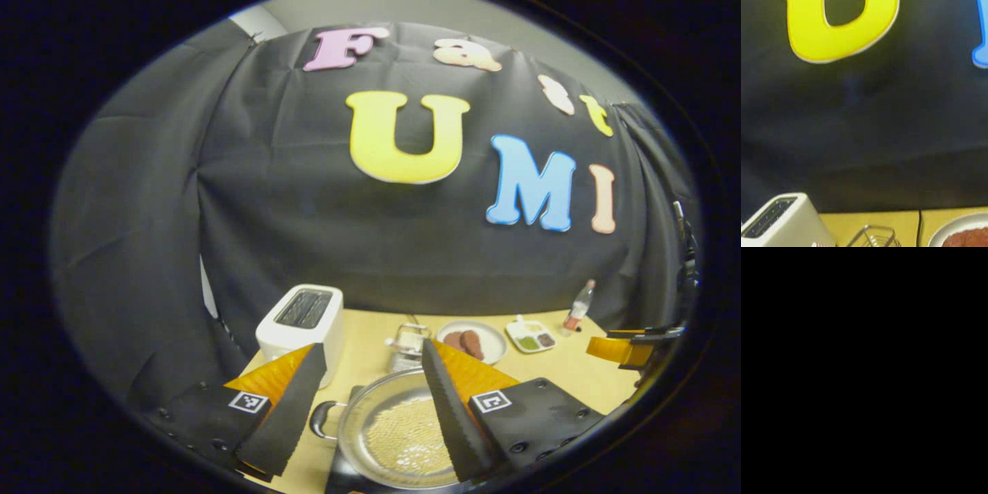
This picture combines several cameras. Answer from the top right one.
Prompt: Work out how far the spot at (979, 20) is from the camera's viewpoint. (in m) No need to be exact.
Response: approximately 0.45 m

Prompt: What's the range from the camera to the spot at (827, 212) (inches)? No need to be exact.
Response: approximately 30 in

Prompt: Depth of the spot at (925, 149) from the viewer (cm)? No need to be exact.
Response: approximately 58 cm

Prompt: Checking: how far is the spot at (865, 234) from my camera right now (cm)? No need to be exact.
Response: approximately 49 cm

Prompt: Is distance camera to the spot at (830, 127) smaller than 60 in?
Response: yes

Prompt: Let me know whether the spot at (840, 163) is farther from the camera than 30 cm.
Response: yes

